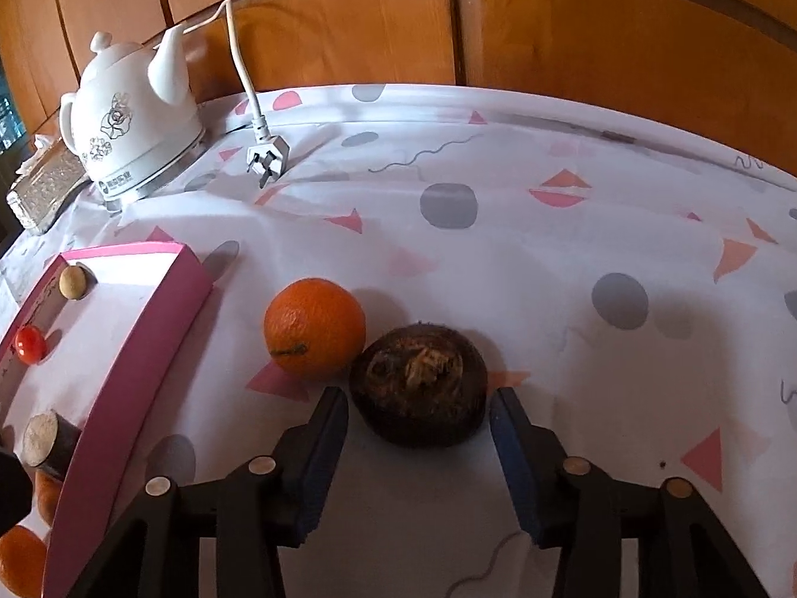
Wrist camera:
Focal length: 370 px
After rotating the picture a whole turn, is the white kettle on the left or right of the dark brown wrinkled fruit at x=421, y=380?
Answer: left
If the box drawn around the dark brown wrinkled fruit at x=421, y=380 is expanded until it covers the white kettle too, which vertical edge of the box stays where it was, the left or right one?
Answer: right
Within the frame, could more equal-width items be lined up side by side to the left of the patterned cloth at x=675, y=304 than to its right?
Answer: yes
